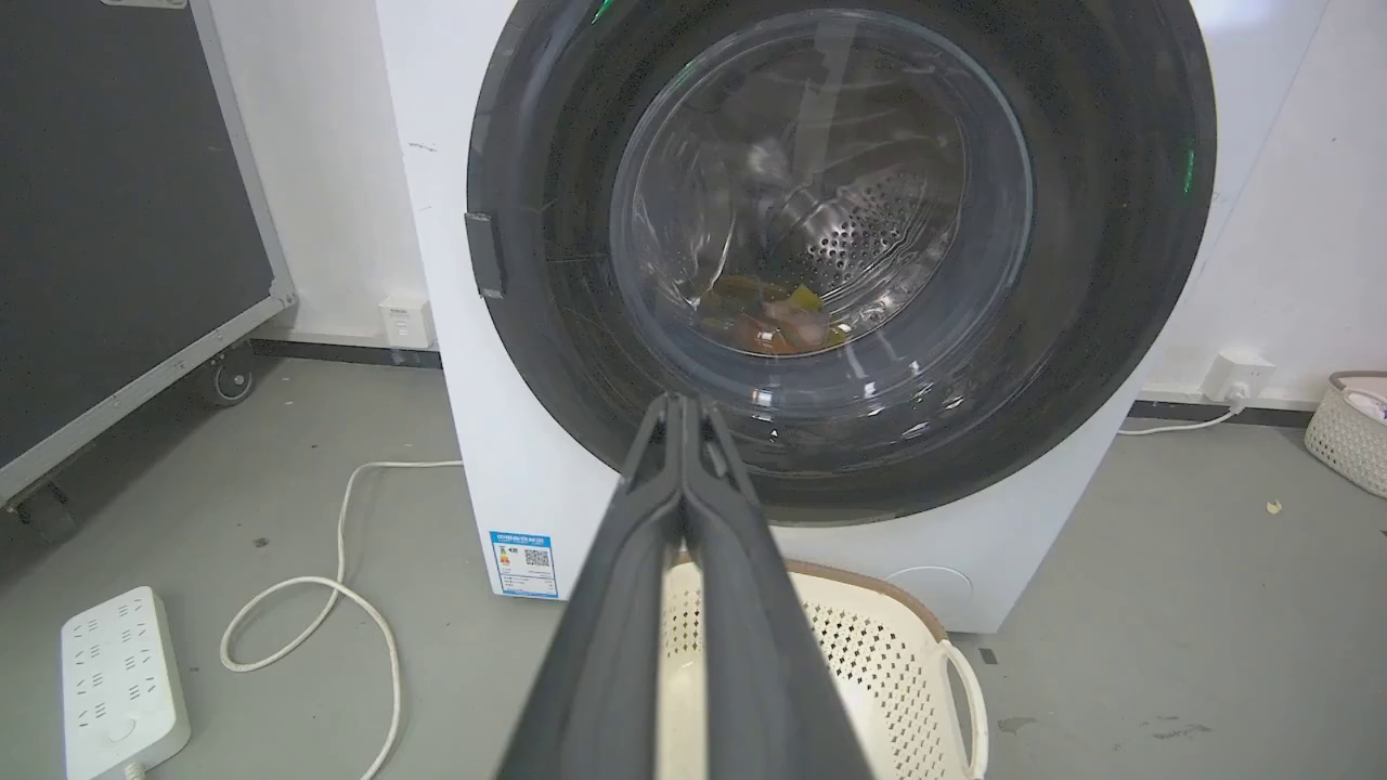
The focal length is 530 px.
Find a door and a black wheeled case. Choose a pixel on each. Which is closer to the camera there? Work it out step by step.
Door: at (542, 358), depth ≈ 42.7 cm
Black wheeled case: at (118, 217), depth ≈ 70.9 cm
Compare the depths: 42.7 < 70.9
Closer to the camera: door
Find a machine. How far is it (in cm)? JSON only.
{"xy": [636, 354], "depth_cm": 44.8}
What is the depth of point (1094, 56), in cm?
29.7
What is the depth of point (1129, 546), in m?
0.784
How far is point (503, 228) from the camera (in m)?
0.377
